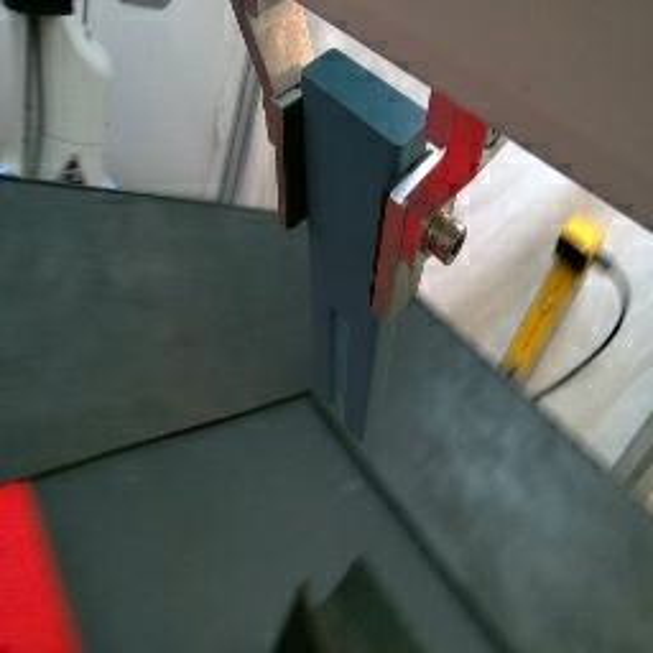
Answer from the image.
the point at 184,424 depth value: 0.47 m.
lens-to-point at 386,116 distance: 0.12 m.
depth order the point at 52,465 vs the point at 600,253 - farther: The point at 600,253.
the point at 595,452 depth: 0.56 m.
the point at 386,116 / the point at 52,465 distance: 0.40 m.
depth of the point at 475,590: 0.46 m.
